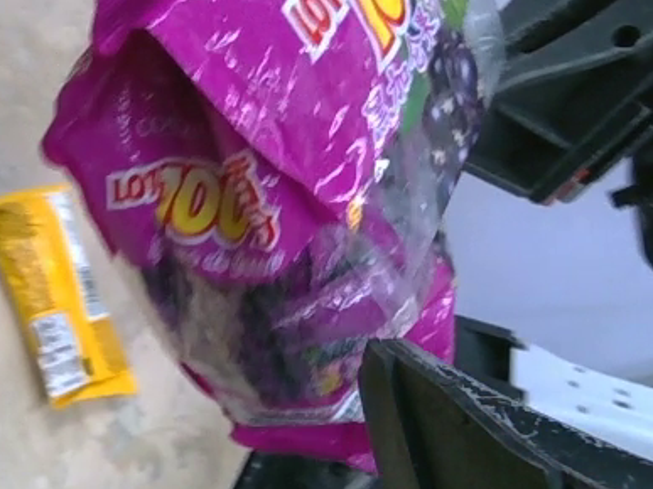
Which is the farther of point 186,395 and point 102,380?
point 186,395

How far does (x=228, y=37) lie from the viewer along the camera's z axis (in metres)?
0.125

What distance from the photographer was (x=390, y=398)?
5.52 inches

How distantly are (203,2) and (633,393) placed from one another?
44.6 cm

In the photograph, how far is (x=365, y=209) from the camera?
6.02 inches

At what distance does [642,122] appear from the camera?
0.283 metres

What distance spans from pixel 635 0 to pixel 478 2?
0.084 m

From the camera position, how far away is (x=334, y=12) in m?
0.143

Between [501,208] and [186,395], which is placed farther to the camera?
[501,208]

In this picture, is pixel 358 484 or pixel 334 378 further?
pixel 358 484

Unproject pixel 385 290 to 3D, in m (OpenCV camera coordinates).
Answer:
(0.012, 0.010, 0.165)

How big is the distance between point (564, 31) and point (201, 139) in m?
0.167

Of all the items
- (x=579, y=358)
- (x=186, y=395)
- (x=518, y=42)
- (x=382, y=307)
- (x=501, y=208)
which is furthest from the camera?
(x=579, y=358)

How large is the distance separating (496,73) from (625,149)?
102mm

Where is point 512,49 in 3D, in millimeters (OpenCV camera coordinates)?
(59, -64, 252)

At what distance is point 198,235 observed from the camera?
0.476ft

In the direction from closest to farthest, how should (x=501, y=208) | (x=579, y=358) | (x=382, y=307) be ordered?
(x=382, y=307), (x=501, y=208), (x=579, y=358)

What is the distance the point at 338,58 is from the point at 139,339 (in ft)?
1.094

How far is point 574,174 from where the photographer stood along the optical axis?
0.283 meters

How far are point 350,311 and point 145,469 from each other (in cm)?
29.4

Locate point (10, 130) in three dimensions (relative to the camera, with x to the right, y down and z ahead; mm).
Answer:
(-189, -68, 408)

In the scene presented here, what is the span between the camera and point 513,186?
0.285 metres

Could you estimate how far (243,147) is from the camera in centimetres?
13.1
